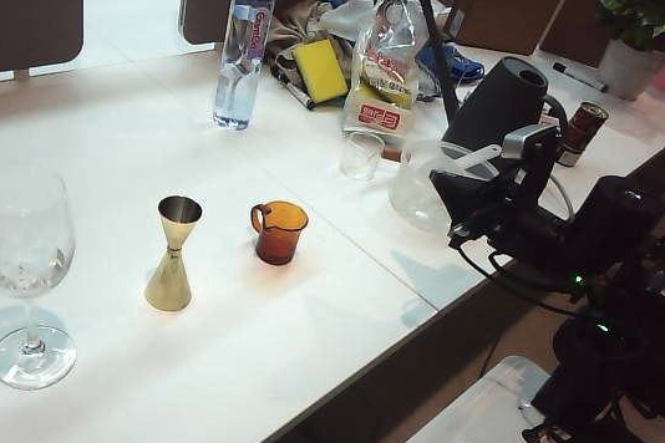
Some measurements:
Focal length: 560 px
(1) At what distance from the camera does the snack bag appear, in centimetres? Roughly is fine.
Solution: The z-distance from the camera to the snack bag is 98 cm.
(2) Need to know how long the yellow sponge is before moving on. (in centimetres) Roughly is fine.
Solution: At full length, the yellow sponge measures close to 11 cm.
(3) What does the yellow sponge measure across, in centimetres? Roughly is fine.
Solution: The span of the yellow sponge from edge to edge is 7 cm.
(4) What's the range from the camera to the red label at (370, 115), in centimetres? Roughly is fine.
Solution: Measured from the camera, the red label at (370, 115) is 97 cm away.
